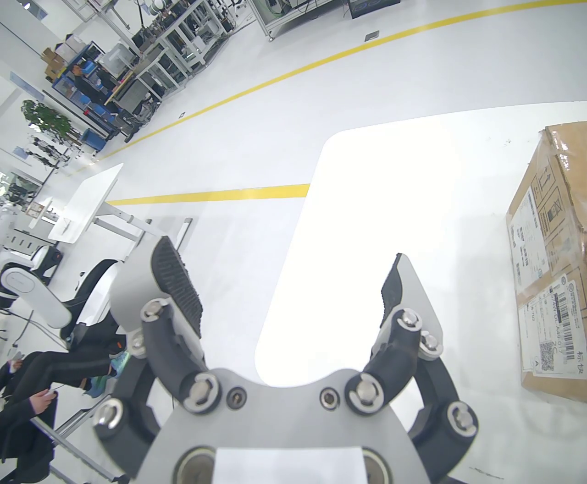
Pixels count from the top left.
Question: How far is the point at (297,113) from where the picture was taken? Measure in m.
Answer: 1.75 m

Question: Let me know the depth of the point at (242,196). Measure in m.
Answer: 1.65 m

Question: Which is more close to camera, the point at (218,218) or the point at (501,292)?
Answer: The point at (501,292)

